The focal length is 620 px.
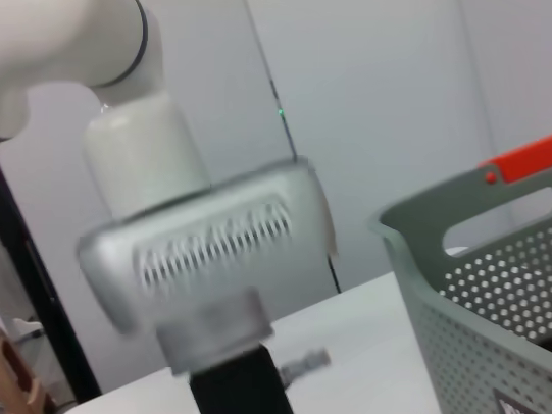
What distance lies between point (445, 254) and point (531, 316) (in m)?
0.103

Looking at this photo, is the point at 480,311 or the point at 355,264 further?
the point at 355,264

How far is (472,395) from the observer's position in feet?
1.268

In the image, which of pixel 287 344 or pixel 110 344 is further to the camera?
pixel 110 344

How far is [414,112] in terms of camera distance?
2.886 ft

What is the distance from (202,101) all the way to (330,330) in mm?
357

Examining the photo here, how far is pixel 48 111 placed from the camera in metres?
0.806

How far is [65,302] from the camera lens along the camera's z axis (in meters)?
0.866

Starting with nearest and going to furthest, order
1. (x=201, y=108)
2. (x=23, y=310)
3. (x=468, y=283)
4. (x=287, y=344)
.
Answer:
(x=468, y=283) → (x=287, y=344) → (x=201, y=108) → (x=23, y=310)

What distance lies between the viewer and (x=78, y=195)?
0.835 metres

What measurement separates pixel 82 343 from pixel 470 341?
667 millimetres

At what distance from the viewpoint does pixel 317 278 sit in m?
0.924

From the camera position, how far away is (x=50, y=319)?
1030mm

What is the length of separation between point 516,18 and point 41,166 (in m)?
0.615

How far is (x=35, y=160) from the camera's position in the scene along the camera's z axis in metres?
0.817

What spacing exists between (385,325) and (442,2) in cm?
44.5

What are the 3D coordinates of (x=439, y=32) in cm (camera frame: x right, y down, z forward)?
(22.2, -23.8, 85.3)

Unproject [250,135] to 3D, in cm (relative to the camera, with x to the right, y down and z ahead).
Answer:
(-3.6, -10.1, 87.1)

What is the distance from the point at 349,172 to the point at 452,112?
16.7 cm

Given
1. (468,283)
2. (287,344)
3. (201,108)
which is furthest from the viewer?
(201,108)

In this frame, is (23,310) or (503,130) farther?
(23,310)

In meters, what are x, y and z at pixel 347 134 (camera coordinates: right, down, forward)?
(0.102, -0.104, 0.884)

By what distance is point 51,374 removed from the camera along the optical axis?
2610mm
